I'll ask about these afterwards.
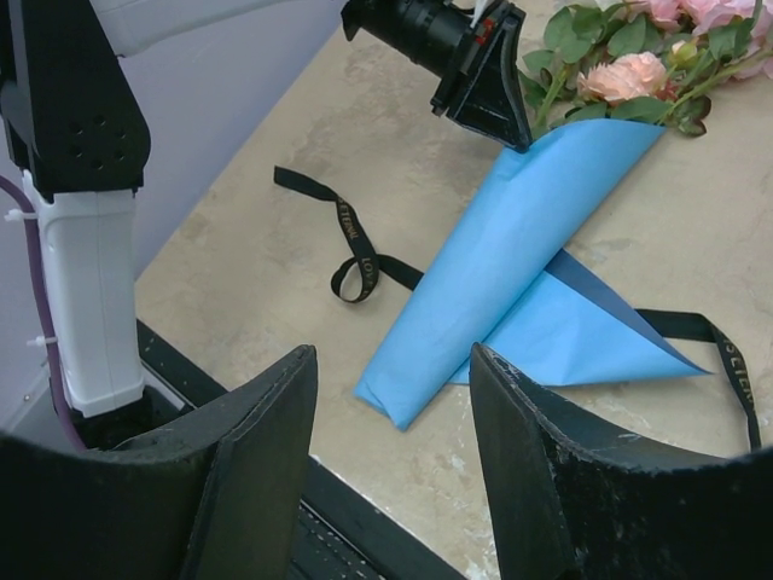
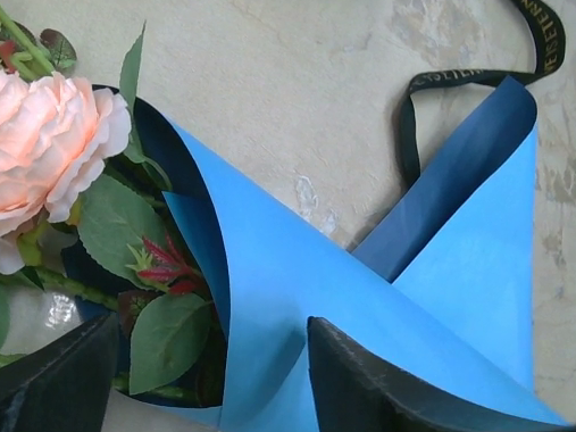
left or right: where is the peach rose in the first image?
Right.
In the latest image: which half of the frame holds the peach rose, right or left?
Left.
